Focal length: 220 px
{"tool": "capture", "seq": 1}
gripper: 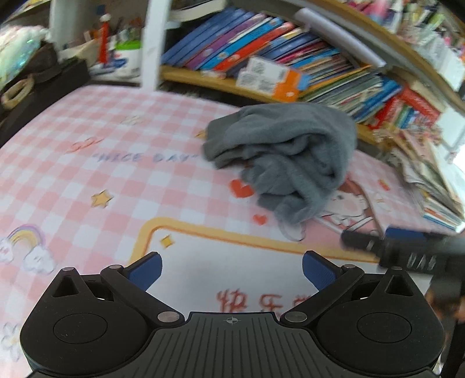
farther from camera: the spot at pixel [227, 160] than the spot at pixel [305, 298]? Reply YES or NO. YES
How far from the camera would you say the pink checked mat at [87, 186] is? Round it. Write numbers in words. twenty-two centimetres
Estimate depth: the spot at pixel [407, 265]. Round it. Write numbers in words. twelve centimetres
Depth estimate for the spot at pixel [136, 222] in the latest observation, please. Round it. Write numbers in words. twenty-one centimetres
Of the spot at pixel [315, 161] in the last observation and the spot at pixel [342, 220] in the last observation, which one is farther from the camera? the spot at pixel [342, 220] in the last observation
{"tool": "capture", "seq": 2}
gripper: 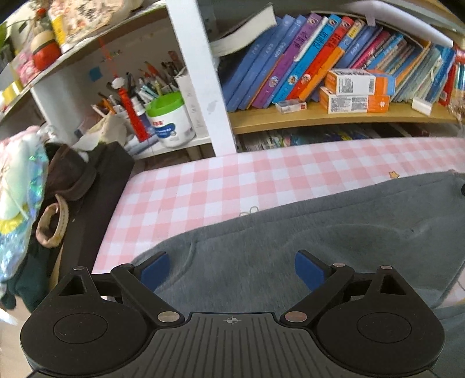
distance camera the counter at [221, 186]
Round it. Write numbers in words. thirty-four centimetres
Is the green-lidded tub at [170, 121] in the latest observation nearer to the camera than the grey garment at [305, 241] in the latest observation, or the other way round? the grey garment
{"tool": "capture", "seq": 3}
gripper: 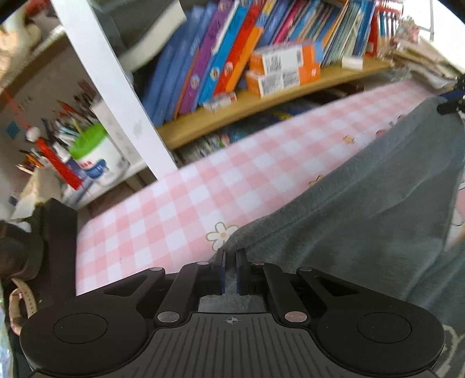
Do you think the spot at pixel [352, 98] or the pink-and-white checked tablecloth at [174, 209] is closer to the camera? the pink-and-white checked tablecloth at [174, 209]
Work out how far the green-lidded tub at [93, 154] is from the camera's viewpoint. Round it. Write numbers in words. thirty-two centimetres
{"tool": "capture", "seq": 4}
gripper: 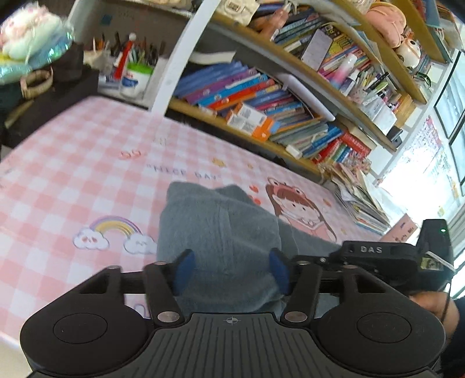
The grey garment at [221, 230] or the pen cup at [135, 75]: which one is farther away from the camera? the pen cup
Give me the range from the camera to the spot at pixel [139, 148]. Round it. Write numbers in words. thirty-eight centimetres
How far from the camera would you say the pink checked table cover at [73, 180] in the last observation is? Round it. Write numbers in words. twenty-four centimetres
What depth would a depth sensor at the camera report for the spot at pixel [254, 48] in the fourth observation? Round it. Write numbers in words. fifty-seven centimetres
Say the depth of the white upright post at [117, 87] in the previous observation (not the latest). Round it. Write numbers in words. twenty-two centimetres
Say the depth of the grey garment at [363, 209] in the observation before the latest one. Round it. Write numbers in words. nineteen centimetres
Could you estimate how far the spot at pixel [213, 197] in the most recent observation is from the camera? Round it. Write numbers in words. twenty-seven centimetres
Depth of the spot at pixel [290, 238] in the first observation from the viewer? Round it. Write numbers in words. twenty-five centimetres
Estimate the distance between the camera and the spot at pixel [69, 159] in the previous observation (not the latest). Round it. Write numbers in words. thirty-eight centimetres
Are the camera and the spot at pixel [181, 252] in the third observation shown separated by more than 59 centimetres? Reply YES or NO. NO
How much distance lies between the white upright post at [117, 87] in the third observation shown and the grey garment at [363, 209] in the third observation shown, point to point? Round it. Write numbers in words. thirty-two centimetres
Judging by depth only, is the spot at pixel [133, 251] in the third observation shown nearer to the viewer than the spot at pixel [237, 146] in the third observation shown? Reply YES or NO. YES
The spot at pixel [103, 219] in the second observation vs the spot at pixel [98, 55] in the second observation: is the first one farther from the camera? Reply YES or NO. NO
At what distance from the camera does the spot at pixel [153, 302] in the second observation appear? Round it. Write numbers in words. seven centimetres
